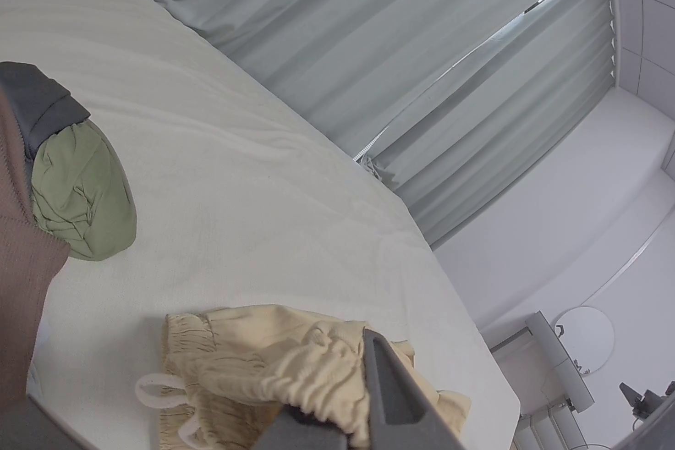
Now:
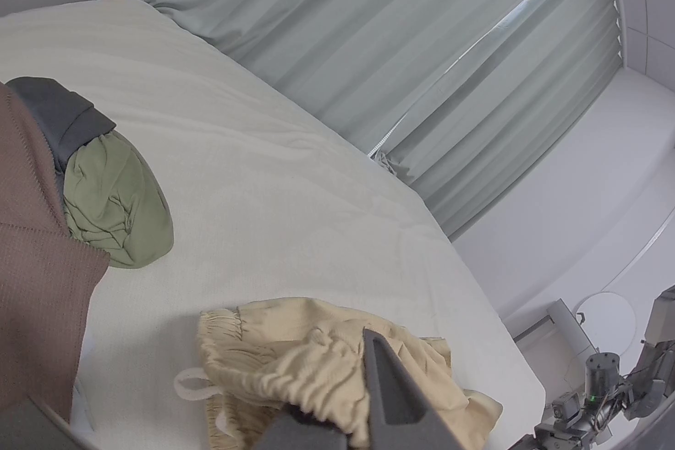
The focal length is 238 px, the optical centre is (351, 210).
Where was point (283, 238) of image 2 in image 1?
[252, 238]
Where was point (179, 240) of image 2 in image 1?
[142, 234]
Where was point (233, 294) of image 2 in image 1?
[192, 293]
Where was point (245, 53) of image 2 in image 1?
[236, 48]
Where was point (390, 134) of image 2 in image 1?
[377, 139]
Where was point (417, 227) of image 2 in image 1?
[397, 234]
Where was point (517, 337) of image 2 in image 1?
[494, 348]
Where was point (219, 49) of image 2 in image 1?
[210, 42]
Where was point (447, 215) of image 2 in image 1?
[430, 223]
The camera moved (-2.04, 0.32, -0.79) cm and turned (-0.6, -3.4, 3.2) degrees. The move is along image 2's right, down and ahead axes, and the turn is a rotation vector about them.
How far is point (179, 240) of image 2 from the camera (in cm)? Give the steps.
In image 1: (142, 234)
Lens distortion: too large to triangulate
Estimated depth: about 21.5 cm
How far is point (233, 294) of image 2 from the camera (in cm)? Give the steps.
In image 1: (192, 293)
Lens distortion: too large to triangulate
Estimated depth: about 22.2 cm
